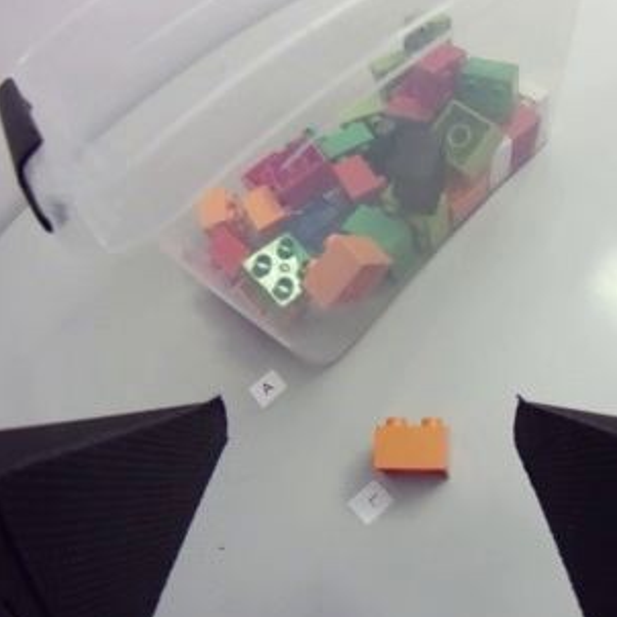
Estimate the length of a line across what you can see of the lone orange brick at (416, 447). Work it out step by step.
True size: about 3.2 cm
Edge pixels: (372, 447), (448, 447)
Size in the image = 448 - 372 = 76 px
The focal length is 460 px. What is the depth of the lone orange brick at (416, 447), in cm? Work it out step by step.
Depth = focal length * true size / size in the image = 460 * 3.2 / 76 = 19.4 cm
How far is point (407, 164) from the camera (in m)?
0.18
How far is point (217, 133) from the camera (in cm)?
8.9
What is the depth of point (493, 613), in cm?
16.9
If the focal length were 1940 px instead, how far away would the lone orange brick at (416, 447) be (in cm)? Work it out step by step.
Depth = focal length * true size / size in the image = 1940 * 3.2 / 76 = 81.7 cm
